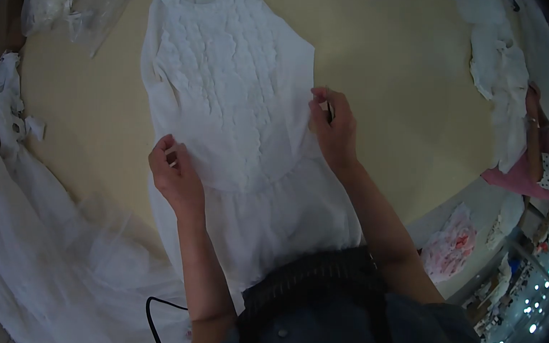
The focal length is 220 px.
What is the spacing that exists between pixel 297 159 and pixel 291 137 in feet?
0.148

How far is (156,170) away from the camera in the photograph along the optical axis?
31.0 cm

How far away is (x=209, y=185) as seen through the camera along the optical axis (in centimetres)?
40.7

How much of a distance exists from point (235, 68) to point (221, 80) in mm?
33

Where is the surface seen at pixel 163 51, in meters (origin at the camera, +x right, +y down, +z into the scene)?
(-0.192, -0.217, 0.316)

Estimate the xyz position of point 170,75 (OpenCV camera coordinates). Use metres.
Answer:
(-0.177, -0.169, 0.327)

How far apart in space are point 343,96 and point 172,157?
1.018ft

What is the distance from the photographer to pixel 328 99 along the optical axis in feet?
1.125

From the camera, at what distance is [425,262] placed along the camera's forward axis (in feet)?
5.020

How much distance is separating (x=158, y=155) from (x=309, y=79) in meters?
0.293

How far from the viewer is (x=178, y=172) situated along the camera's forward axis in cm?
31.4

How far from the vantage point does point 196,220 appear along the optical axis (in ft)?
1.041

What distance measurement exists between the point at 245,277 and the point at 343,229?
0.818ft

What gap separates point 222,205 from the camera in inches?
16.64

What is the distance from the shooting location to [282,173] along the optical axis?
426 millimetres

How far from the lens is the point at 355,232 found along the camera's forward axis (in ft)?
1.620

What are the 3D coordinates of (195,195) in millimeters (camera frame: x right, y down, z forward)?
(-119, 36, 318)
